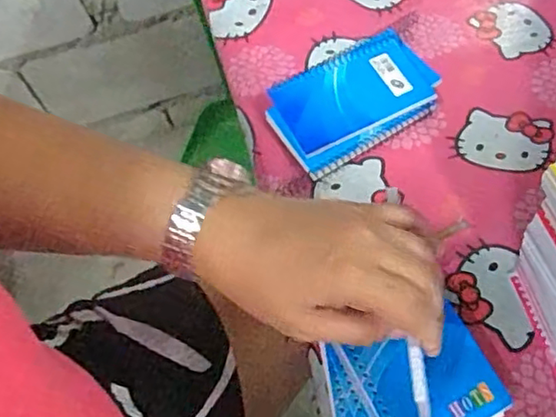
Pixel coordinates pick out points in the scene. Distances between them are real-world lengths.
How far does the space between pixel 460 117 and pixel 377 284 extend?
28.7 centimetres

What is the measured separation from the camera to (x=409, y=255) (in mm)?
320

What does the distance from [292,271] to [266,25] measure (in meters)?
0.387

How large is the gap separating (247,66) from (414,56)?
16.1cm

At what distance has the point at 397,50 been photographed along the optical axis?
0.562m

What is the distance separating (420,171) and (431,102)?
0.224 feet

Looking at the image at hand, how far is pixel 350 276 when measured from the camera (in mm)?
295

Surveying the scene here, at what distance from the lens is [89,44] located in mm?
1254

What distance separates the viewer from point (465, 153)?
51.4 centimetres

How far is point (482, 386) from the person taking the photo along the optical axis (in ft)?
1.248

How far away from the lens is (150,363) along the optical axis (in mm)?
491

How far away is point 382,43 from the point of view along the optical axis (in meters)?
0.568

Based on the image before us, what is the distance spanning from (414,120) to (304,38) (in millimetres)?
154

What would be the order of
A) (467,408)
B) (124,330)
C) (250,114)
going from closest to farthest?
(467,408) < (124,330) < (250,114)

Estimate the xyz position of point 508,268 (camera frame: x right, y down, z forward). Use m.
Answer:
(0.178, 0.047, 0.447)

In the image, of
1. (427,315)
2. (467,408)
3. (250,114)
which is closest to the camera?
(427,315)

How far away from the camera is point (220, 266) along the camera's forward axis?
1.062ft

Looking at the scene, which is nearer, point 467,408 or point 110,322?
point 467,408

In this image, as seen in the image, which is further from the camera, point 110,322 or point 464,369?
point 110,322

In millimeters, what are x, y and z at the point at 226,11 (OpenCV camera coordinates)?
(-49, -203, 643)

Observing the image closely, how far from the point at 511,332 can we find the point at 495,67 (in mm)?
270

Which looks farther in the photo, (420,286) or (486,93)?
(486,93)

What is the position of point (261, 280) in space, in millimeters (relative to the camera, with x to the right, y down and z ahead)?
(-7, 36, 313)
